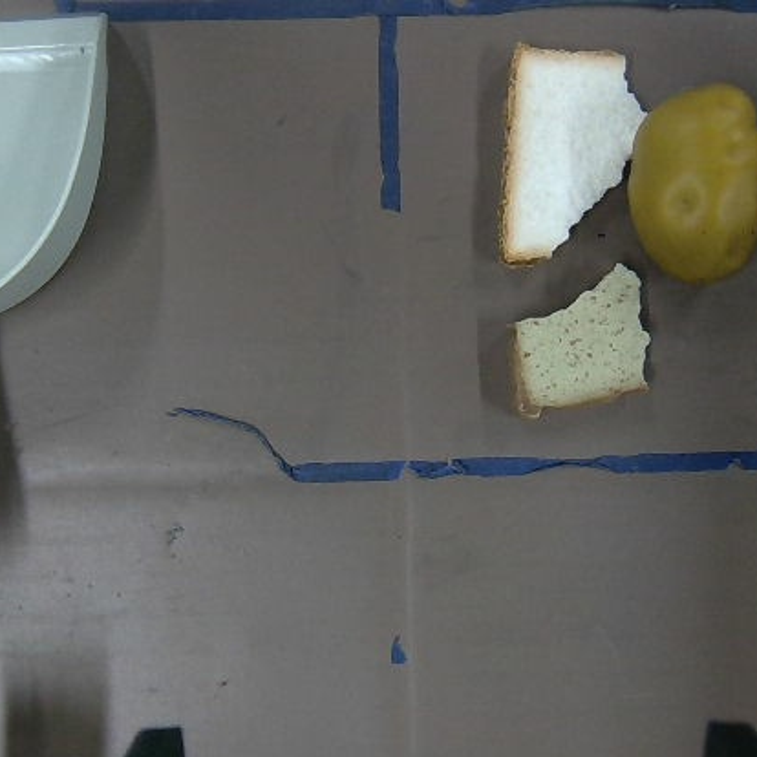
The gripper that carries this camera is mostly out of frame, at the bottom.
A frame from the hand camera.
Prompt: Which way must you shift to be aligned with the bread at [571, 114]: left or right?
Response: That's right.

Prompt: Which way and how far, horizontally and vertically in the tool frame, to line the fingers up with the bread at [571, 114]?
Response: Shift 3.3 inches right and 7.4 inches up.

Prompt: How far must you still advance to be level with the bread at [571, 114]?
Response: Approx. 11.2 inches.

